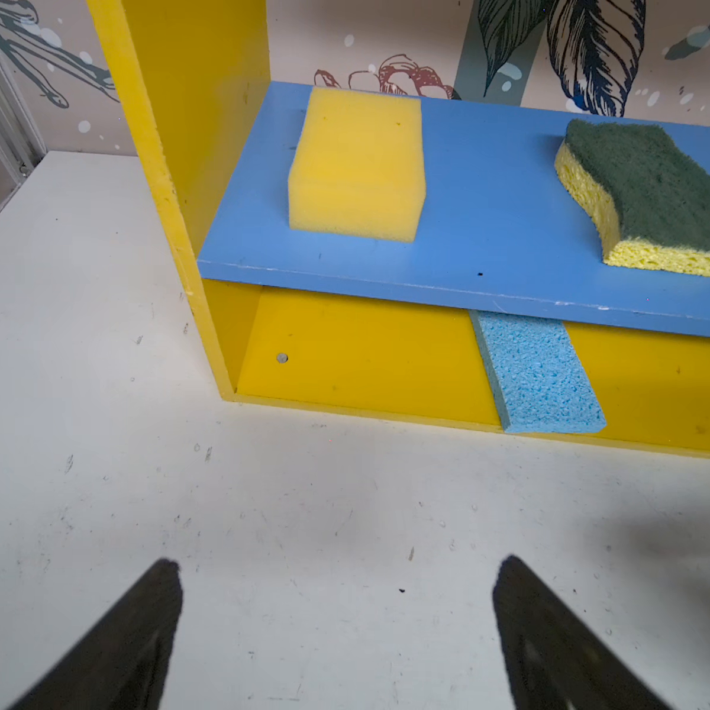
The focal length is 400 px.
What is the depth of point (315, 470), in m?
0.296
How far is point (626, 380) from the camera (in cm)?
34.0
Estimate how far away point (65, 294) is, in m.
0.380
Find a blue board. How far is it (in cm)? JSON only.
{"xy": [504, 252], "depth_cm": 22.3}
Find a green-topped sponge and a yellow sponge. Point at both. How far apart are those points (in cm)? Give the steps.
Green-topped sponge: pixel (670, 220), depth ~ 20.9 cm
Yellow sponge: pixel (358, 188), depth ~ 20.4 cm
Difference across the image ~ 16.4 cm
Depth difference = 20.9 - 20.4 = 0.5 cm
Straight-line distance = sqrt(difference across the image**2 + depth difference**2) = sqrt(16.4**2 + 0.5**2) = 16.4 cm
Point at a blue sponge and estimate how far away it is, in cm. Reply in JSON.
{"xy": [535, 373], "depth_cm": 32.2}
